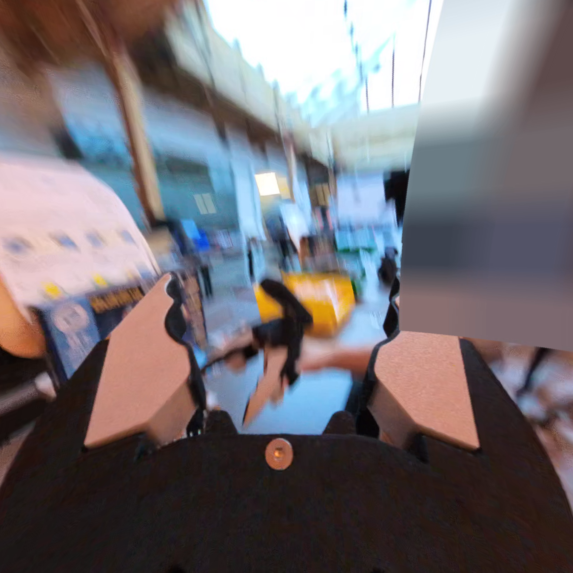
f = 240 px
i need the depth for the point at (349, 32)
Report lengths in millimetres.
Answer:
around 4883 mm
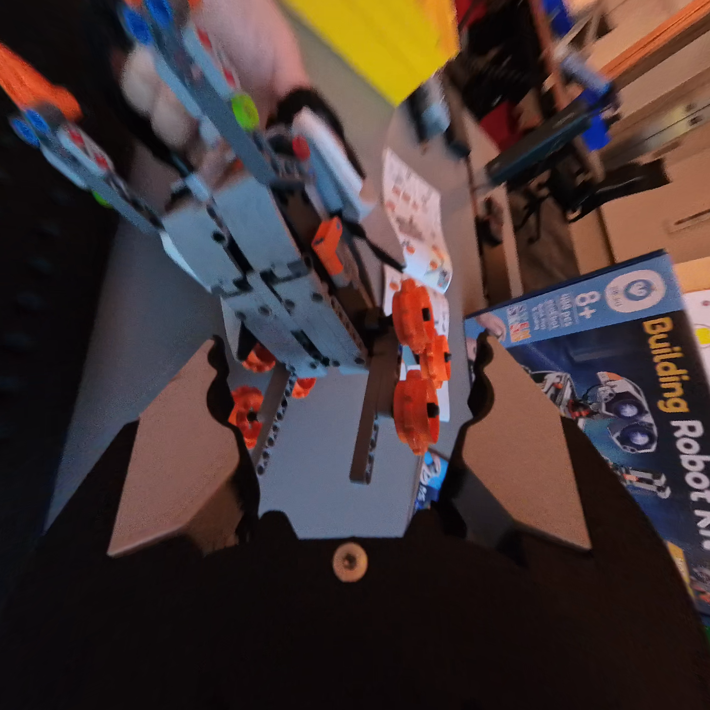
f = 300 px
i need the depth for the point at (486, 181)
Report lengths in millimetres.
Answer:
around 648 mm
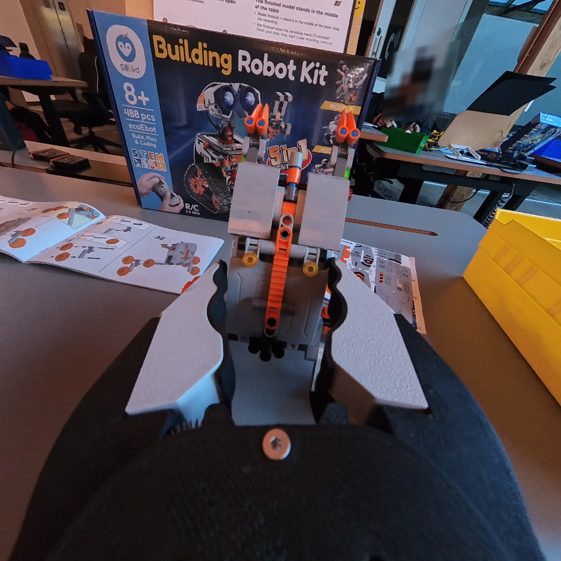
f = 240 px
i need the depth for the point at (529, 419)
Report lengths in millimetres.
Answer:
around 199 mm
